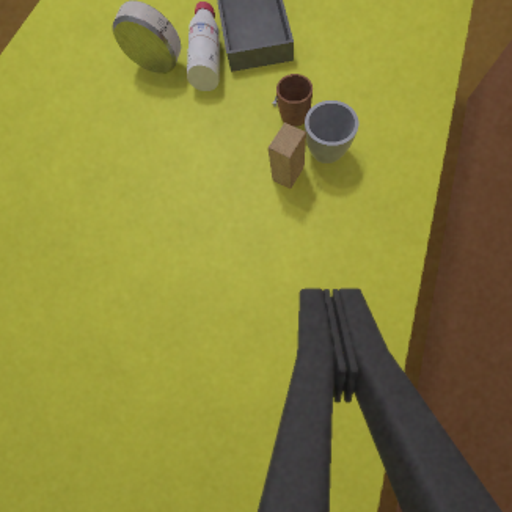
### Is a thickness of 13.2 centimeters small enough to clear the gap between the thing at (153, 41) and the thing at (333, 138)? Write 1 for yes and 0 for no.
1

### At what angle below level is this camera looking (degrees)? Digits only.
74

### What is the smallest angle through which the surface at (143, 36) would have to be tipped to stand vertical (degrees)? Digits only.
0

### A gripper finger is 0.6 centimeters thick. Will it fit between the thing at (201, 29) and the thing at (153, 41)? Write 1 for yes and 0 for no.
1

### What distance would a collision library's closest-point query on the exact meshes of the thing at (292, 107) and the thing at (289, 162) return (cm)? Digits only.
5.0

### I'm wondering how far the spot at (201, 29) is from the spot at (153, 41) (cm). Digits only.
7.2

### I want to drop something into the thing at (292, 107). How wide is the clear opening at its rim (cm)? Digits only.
4.2

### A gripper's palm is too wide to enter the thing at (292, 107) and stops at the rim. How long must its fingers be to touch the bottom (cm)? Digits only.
4.0

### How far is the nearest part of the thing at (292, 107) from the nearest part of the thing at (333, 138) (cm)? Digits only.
2.0

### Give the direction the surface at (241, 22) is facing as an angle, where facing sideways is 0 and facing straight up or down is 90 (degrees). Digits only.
90

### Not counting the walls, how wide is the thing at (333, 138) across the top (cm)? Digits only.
5.6

